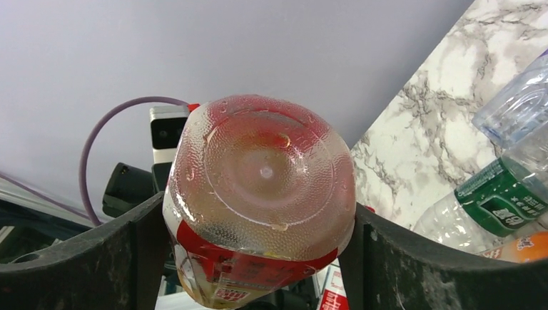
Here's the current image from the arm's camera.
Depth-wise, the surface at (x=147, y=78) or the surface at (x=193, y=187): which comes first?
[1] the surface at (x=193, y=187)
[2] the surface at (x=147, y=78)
1
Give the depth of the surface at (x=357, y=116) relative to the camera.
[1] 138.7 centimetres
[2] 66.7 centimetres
2
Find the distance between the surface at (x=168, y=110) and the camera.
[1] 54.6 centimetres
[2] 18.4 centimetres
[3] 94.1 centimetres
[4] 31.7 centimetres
4
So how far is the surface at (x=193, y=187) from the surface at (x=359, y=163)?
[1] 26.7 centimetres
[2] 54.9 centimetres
2
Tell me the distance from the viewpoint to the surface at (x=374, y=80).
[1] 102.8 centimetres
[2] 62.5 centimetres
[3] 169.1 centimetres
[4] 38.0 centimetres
2
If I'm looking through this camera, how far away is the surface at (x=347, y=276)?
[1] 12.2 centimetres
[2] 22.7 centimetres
1
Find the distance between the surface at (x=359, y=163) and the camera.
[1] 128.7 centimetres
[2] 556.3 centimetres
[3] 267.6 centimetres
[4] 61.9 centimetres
4
